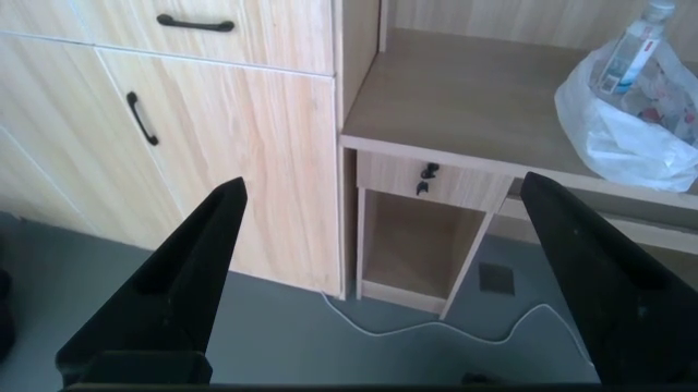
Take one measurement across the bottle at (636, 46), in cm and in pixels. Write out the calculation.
Physical span ≈ 5.2 cm
Opposite edges: (621, 37), (650, 56)
Span in pixels = √((650 - 621)² + (56 - 37)²) = 35 px
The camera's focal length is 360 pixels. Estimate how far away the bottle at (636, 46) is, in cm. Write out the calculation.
Depth = focal length · physical span / span in pixels = 360 · 5.2 / 35 = 53.5 cm
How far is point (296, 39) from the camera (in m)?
0.487
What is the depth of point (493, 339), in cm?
96.8
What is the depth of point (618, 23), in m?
0.716
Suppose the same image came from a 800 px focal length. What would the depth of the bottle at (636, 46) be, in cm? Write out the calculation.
Depth = focal length · physical span / span in pixels = 800 · 5.2 / 35 = 118.9 cm
